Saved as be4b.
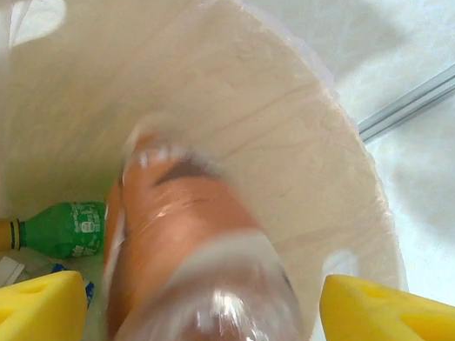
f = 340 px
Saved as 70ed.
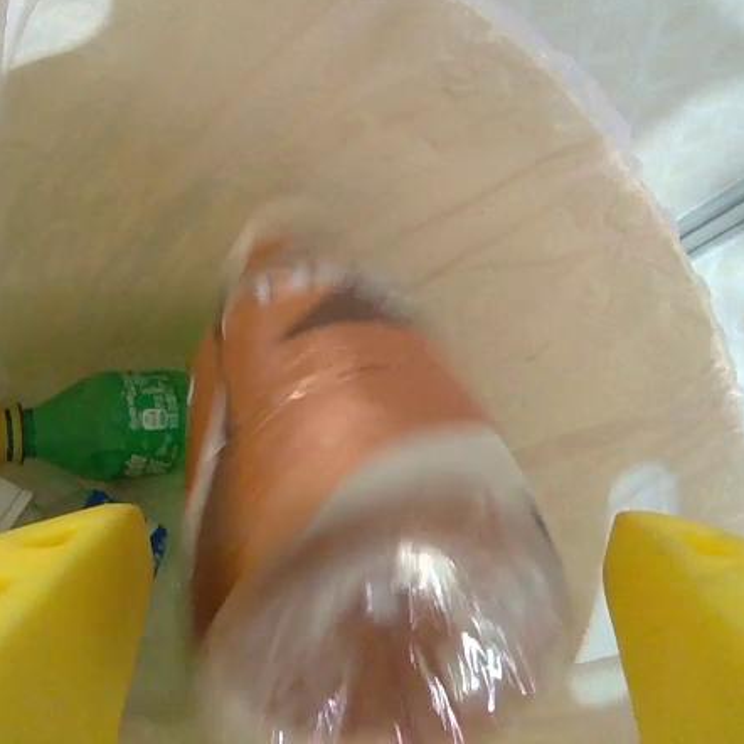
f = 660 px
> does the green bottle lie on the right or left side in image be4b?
Left.
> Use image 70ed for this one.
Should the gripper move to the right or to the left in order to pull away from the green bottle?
Right.
